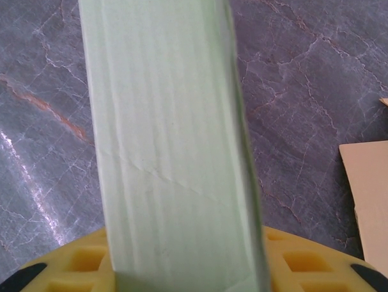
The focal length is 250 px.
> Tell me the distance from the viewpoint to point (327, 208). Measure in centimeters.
around 16.9 centimeters
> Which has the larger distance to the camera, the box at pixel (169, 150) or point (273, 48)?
point (273, 48)
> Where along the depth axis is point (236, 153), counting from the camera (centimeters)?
around 6.1 centimeters
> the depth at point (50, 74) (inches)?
around 7.0 inches
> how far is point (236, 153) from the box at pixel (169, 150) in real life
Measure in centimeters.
around 1.6 centimeters
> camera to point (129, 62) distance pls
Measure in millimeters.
around 63 millimeters
